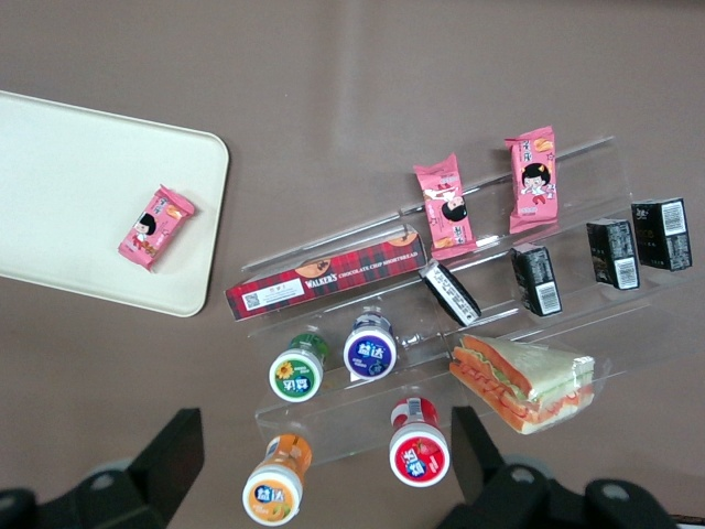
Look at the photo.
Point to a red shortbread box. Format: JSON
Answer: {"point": [324, 280]}
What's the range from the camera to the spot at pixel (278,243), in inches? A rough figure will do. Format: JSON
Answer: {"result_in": 24}
